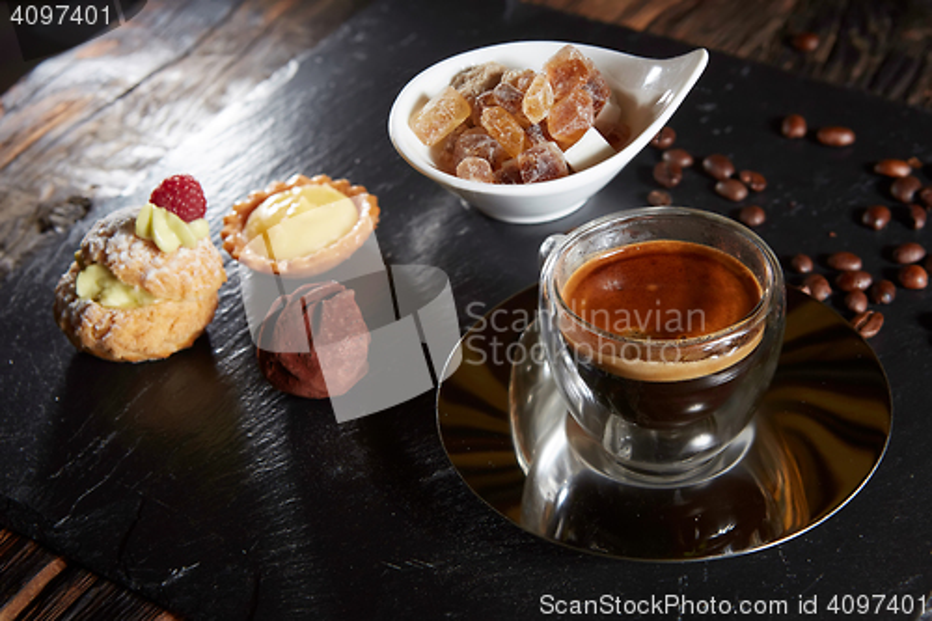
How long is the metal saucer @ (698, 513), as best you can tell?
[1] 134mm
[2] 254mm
1
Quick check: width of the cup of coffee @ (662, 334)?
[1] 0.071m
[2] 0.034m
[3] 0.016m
1
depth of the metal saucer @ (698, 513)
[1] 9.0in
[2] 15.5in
2
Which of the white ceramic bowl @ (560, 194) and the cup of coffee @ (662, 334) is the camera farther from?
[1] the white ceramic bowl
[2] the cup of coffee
1
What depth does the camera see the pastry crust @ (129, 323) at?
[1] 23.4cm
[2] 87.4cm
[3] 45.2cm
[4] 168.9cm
3
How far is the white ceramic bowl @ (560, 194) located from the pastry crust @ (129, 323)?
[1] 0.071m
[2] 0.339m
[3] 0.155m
3
